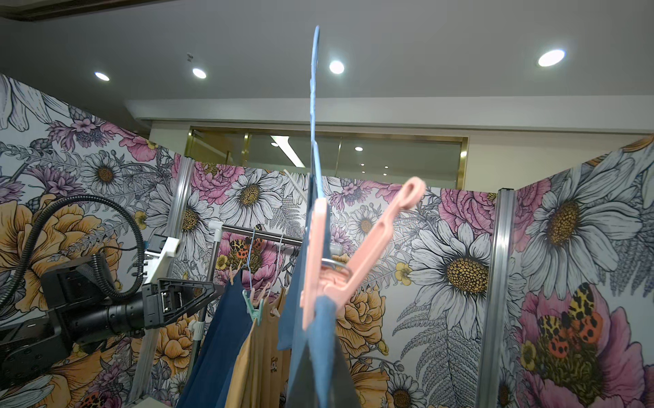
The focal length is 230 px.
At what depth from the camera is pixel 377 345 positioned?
0.75 m

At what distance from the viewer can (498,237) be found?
672 mm

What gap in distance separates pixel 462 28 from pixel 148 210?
1.86 meters

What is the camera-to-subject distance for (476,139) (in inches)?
75.06

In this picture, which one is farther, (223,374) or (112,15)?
(112,15)

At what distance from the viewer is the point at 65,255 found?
25.97 inches

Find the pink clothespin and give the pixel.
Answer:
(340, 275)

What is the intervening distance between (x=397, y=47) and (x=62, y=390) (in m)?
2.19

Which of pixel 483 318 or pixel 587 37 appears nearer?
pixel 483 318

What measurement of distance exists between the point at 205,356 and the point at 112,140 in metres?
0.69

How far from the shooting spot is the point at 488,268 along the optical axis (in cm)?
69.0

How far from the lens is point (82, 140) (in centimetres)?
66.3

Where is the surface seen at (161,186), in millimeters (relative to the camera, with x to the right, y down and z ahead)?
(-632, -98, 908)

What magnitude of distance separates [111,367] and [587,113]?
3.06 metres

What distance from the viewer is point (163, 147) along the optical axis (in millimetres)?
891

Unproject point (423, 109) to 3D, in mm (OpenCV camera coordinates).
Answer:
(871, -823, 1937)

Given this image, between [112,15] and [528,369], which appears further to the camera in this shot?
[112,15]

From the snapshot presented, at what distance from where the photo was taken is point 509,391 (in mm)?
564
